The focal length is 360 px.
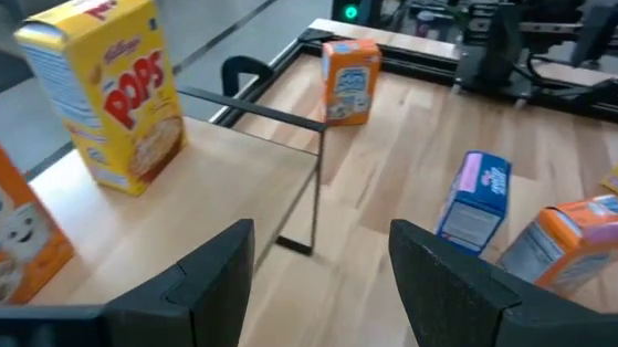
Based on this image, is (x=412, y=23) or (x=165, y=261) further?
(x=412, y=23)

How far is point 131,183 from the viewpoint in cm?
25.3

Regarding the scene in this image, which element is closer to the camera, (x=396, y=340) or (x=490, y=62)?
(x=396, y=340)

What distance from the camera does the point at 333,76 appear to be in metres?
0.52

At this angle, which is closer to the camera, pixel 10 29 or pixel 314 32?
pixel 314 32

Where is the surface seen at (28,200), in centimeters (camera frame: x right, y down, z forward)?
(-15.4, 1.5, 18.8)

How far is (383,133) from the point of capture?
57.2 cm

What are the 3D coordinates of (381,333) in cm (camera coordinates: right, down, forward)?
(7.0, 15.4, 34.7)

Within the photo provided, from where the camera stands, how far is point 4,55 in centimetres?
248.5

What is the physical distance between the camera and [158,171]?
27.8 cm

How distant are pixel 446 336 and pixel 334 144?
1.569 feet

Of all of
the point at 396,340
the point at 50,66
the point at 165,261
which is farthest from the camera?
the point at 396,340

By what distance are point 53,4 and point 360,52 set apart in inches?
152.18

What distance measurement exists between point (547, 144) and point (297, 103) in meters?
0.40

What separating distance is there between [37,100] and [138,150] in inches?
96.79

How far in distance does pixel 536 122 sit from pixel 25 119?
242.2 cm

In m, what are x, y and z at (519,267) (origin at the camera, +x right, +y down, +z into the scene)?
(0.200, 0.090, 0.348)

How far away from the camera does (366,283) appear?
0.39 m

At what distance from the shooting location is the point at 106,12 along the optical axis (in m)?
0.20

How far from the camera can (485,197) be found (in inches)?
12.16

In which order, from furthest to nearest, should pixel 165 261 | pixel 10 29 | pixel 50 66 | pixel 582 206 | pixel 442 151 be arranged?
pixel 10 29 > pixel 442 151 > pixel 582 206 > pixel 165 261 > pixel 50 66

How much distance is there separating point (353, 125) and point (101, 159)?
16.11 inches

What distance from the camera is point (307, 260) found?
1.317 ft
